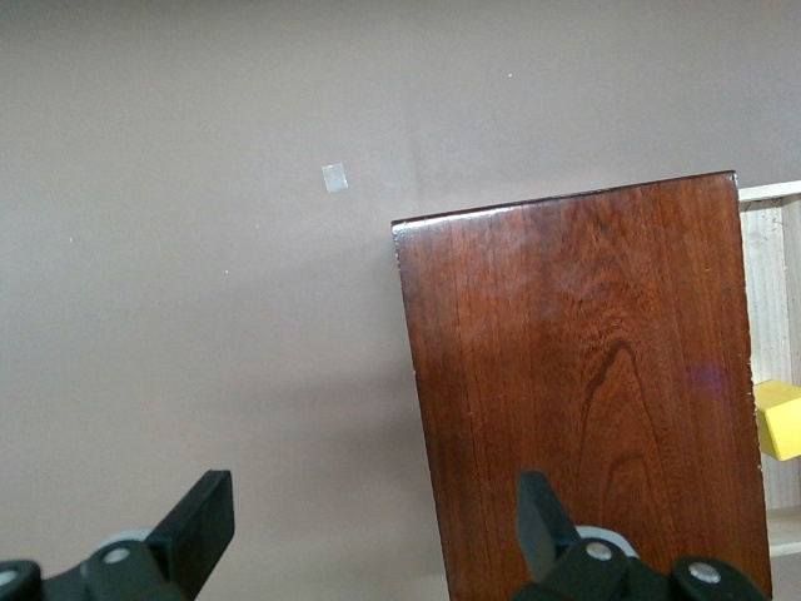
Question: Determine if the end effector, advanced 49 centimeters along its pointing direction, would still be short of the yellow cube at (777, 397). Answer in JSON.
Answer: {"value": false}

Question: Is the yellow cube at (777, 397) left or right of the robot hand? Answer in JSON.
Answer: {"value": "right"}

